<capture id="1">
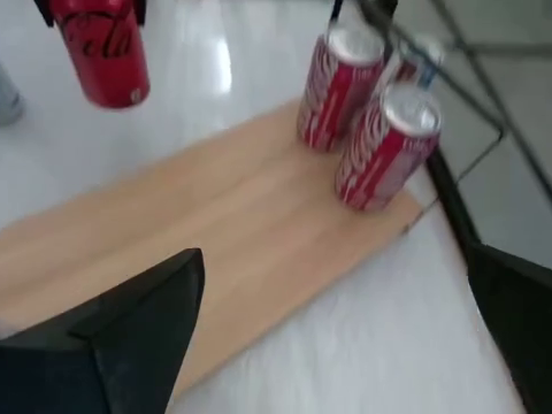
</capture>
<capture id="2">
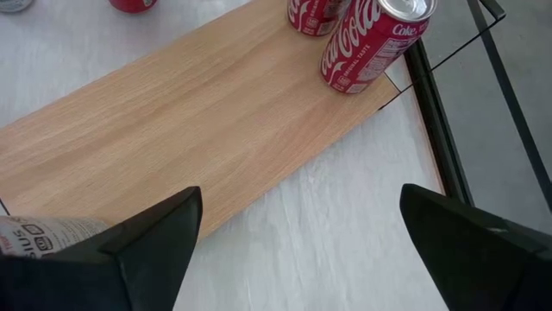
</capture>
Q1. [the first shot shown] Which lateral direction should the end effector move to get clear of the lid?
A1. left

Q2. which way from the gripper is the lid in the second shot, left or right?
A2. right

